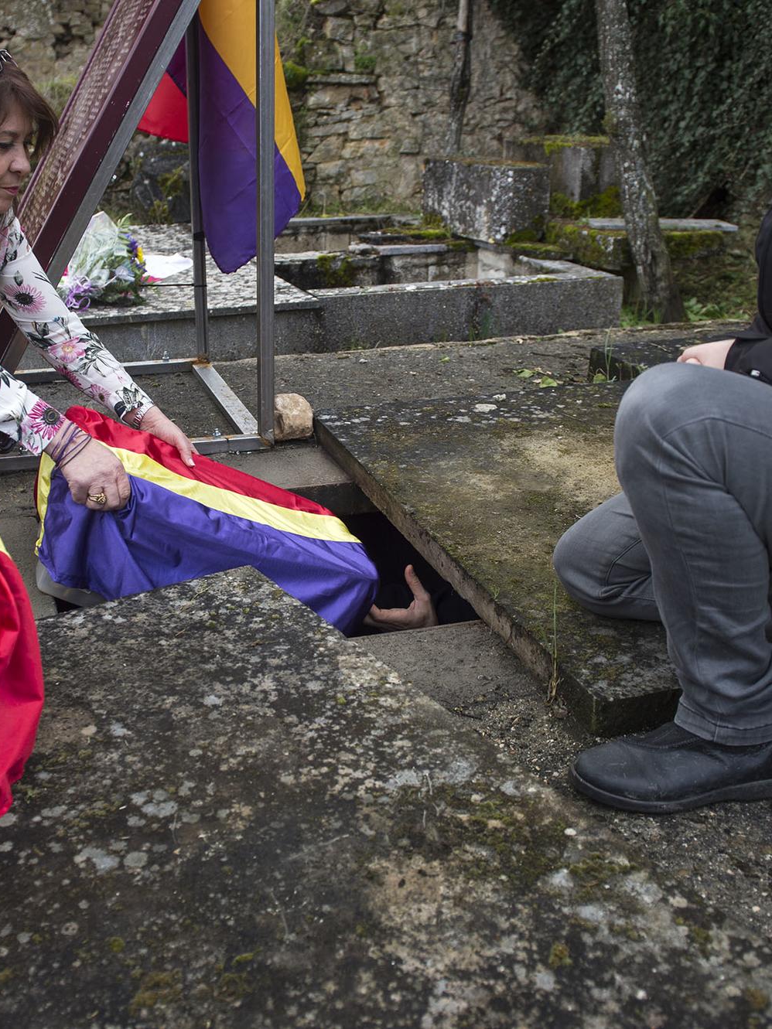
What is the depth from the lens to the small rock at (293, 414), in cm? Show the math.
Edges: (292, 392), (292, 439)
Real span across the line of sight ≈ 15.4 cm
Span in the image = 439 − 392 = 47 px
Focal length ≈ 990 px
Distance from the camera = focal length × real span ÷ span in the image = 990 × 15.4 ÷ 47 = 324.4 cm
